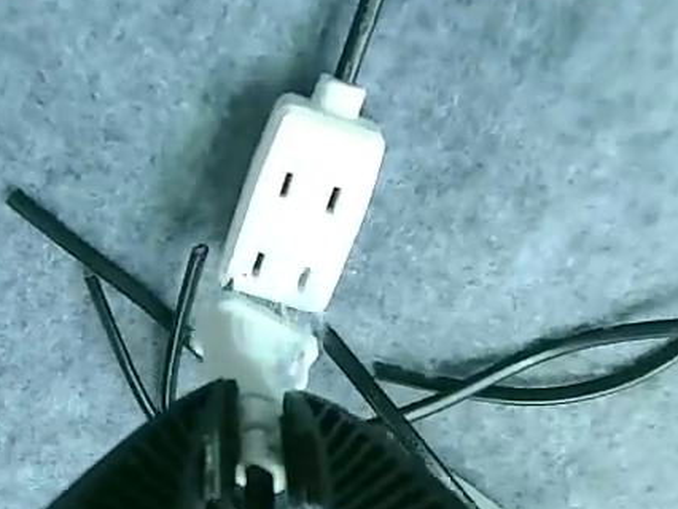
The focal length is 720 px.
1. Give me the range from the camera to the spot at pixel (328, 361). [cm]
Roughly 21.6 cm.
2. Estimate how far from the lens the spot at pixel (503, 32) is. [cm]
It's 18.1 cm away.
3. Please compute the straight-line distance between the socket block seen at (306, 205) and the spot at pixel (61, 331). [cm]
I get 8.7 cm.
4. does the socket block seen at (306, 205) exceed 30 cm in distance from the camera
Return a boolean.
False
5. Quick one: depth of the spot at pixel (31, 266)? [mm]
196 mm, roughly.
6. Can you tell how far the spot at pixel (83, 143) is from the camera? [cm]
Roughly 18.3 cm from the viewpoint.
